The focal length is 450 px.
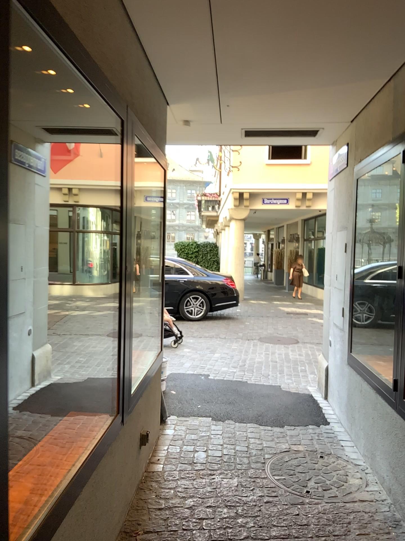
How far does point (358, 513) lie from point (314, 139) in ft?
10.9

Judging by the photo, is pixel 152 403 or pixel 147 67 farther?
pixel 152 403

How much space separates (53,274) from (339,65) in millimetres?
2043

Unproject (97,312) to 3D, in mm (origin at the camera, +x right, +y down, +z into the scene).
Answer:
(-541, 223, 2295)

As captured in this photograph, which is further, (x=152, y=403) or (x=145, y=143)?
(x=152, y=403)

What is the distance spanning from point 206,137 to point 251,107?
0.84 meters

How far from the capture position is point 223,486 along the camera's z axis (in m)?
2.86

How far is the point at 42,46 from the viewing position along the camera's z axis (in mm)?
1540

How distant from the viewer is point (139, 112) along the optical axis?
2594 millimetres

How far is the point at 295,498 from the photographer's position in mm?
2732

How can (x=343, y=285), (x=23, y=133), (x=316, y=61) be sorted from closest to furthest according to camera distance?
(x=23, y=133) < (x=316, y=61) < (x=343, y=285)

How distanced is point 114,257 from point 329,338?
8.92 ft

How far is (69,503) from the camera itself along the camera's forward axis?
5.30 ft

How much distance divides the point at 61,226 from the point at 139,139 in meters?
0.79

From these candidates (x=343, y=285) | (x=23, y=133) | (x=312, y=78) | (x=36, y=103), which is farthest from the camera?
(x=343, y=285)

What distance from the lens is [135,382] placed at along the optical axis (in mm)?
2982

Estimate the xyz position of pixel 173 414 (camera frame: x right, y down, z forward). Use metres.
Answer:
(-0.27, 1.31, 4.06)

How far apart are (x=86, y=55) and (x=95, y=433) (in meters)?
1.54

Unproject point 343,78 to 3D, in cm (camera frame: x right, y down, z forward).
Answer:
(90, -122, 289)

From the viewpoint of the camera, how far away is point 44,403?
6.51 ft

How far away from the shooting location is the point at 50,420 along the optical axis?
198 cm

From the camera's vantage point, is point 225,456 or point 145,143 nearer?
point 145,143

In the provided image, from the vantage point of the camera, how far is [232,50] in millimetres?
2512
